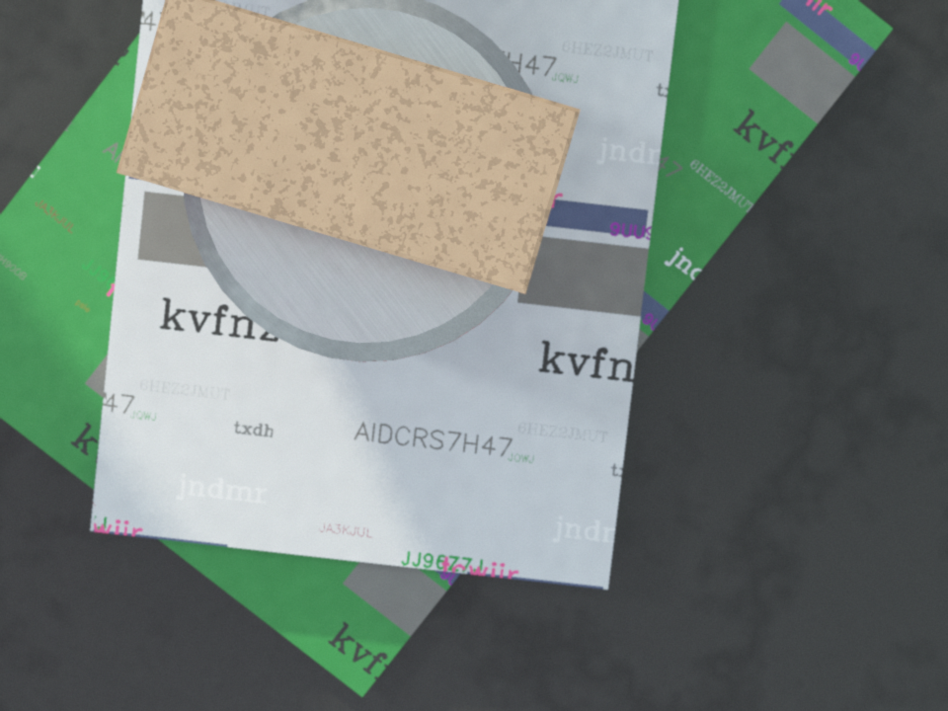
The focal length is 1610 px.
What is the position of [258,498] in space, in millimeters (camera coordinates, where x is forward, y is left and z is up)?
(433, 58, -38)

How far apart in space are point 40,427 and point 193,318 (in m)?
0.056

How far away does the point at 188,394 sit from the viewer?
0.432 m

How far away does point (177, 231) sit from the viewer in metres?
0.429

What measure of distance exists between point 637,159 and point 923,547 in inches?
5.48

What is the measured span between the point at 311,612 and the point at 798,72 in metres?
0.200

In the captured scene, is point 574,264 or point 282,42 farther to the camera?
point 574,264

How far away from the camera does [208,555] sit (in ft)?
1.470

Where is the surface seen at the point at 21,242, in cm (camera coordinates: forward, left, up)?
(44.3, 12.4, 3.1)

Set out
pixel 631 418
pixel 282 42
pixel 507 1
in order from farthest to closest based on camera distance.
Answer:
1. pixel 631 418
2. pixel 507 1
3. pixel 282 42

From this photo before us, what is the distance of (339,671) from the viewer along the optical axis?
1.477ft

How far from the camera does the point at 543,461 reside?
0.433m

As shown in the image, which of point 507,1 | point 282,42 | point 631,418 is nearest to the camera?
point 282,42

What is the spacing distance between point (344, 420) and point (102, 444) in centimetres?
6.5

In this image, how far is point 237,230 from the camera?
0.319 metres

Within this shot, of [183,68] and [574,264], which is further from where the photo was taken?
[574,264]

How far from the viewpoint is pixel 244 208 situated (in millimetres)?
288

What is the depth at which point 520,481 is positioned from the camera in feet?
1.421

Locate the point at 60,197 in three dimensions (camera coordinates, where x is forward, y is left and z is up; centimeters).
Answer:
(44.2, 11.3, 4.3)

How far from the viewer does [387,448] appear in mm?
433

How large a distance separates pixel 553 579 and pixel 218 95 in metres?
0.194

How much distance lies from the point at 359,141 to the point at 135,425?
171mm
